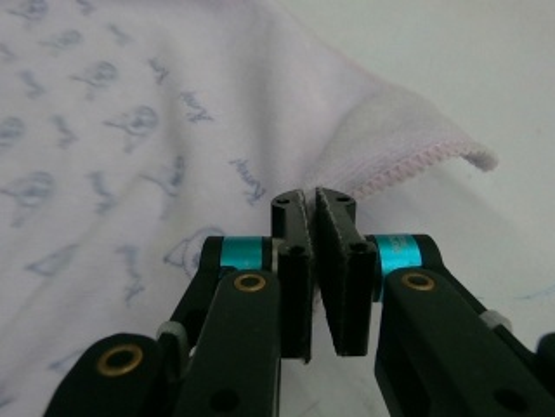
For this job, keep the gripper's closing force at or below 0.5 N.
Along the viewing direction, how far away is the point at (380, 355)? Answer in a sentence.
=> From the lens, the point at (380, 355) is about 7.5 cm away.
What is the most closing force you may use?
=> 0.5 N
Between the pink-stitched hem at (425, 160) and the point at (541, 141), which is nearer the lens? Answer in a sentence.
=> Comparing how far the point at (541, 141) and the pink-stitched hem at (425, 160) are from the camera, the nearer is the pink-stitched hem at (425, 160).
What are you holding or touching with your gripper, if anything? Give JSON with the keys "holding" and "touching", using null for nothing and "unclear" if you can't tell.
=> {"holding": null, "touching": "unclear"}
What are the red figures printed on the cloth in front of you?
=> The printed figures are blue, not red; they look like small drawings and scribbled lettering.
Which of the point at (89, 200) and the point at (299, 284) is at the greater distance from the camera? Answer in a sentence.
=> When the point at (89, 200) and the point at (299, 284) are compared by camera distance, the farther is the point at (89, 200).
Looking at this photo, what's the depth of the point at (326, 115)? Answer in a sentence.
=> The photo places the point at (326, 115) at a depth of 17.3 cm.
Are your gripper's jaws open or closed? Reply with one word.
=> Closed
